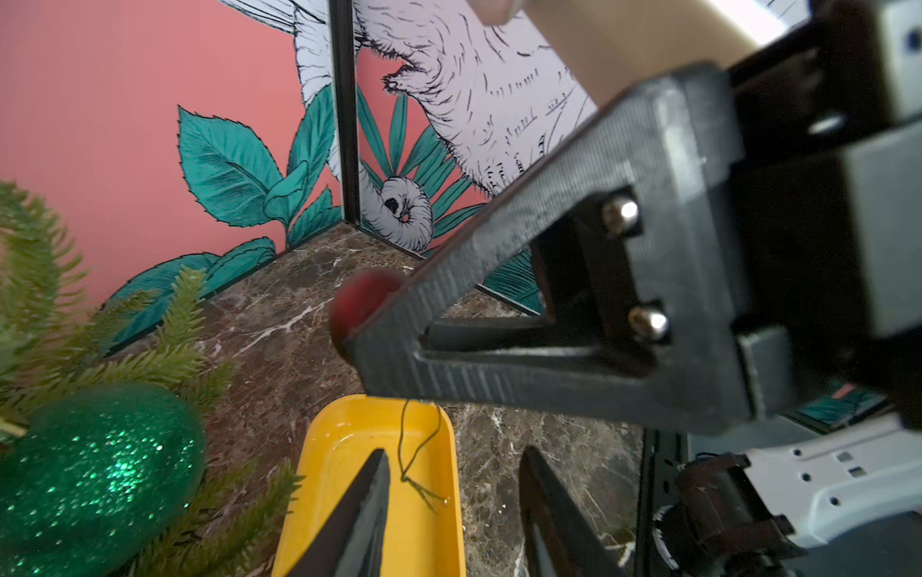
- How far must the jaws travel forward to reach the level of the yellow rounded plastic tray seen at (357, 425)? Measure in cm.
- 22.8 centimeters or so.
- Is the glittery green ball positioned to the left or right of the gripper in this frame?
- I'd say left.
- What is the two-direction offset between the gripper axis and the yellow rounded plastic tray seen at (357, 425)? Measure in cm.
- Go 12.3 centimeters to the left and 25.4 centimeters down.
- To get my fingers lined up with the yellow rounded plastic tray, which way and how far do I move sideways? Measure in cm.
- Around 12.3 centimeters to the left.
